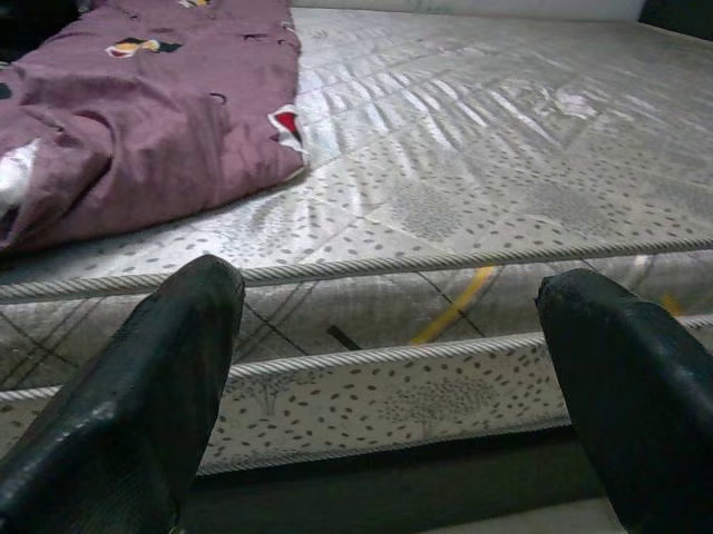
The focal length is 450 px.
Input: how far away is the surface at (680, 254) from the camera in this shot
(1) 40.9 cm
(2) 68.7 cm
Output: 1
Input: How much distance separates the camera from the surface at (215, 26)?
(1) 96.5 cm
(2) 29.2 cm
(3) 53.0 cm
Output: 1
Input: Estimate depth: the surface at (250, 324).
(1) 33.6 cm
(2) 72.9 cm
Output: 1
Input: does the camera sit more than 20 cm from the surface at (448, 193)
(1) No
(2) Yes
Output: 2
